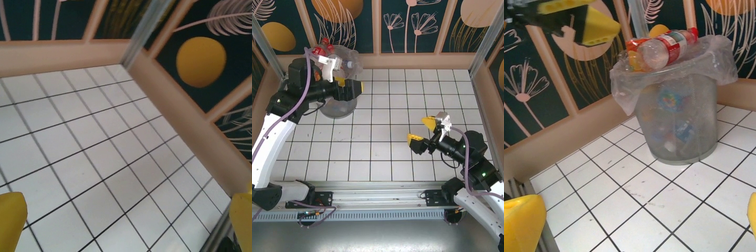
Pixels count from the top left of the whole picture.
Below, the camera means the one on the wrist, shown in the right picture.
For the fingers to line up with the top bottle seen at x=665, y=47, the hand should shift 2 inches to the right.
The gripper's remaining advance to be level with the top bottle seen at x=665, y=47 is 15 inches.
In the camera picture, the vertical way to aim at the top bottle seen at x=665, y=47 is up.
